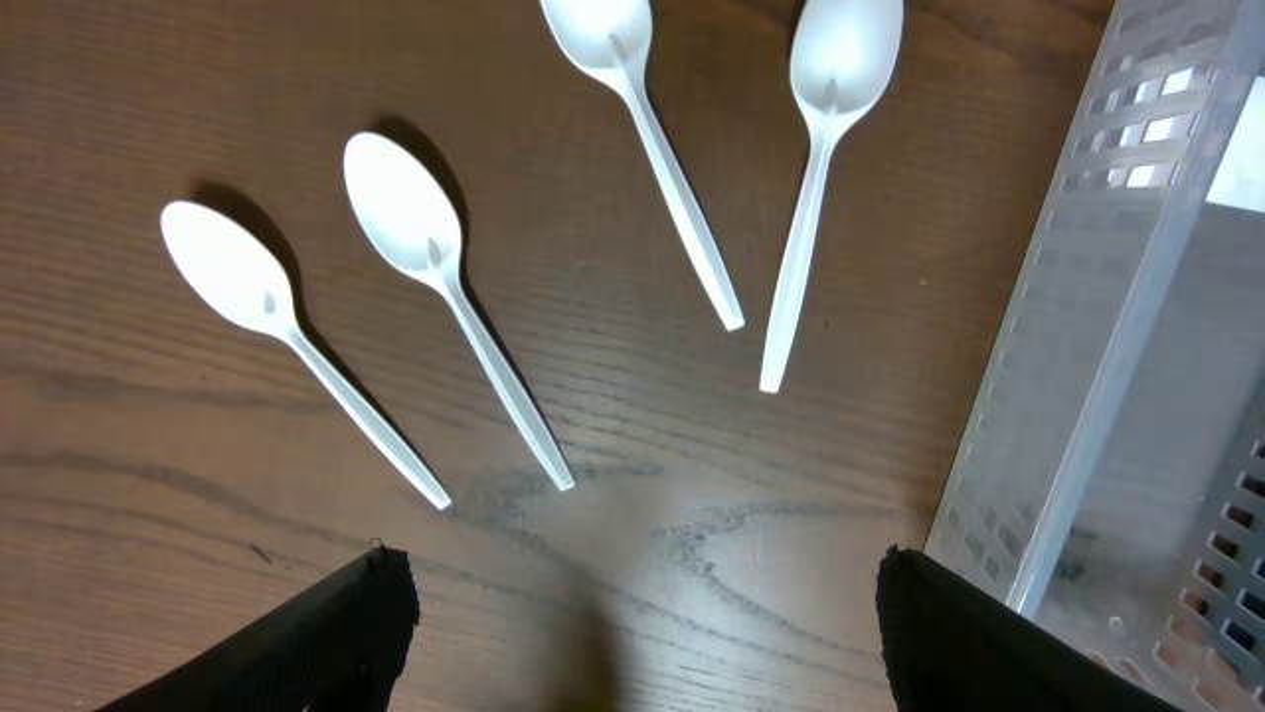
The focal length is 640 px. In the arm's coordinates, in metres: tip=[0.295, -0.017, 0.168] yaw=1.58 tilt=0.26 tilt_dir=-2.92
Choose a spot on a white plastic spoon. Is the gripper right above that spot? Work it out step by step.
White plastic spoon: at (230, 267)
Spot straight below the gripper: (659, 350)
Gap right in the image: about -0.180 m
Gap up in the image: about 0.034 m
Image right, in the arm's axes = (cos(yaw), sin(yaw)) = (cos(1.58), sin(1.58)) = (-0.009, 1.000)
Image up, in the arm's axes = (-sin(yaw), cos(yaw)) = (-1.000, -0.009)
Move = gap right * image right + gap up * image up = -0.180 * (-0.009, 1.000) + 0.034 * (-1.000, -0.009) = (-0.032, -0.180) m
Target = tip + move = (0.295, -0.017) + (-0.032, -0.180) = (0.263, -0.197) m
Distance to move = sqrt((-0.032)^2 + (-0.180)^2) = 0.183 m
Lined up (within 0.02 m)? 0.183 >= 0.02, so no
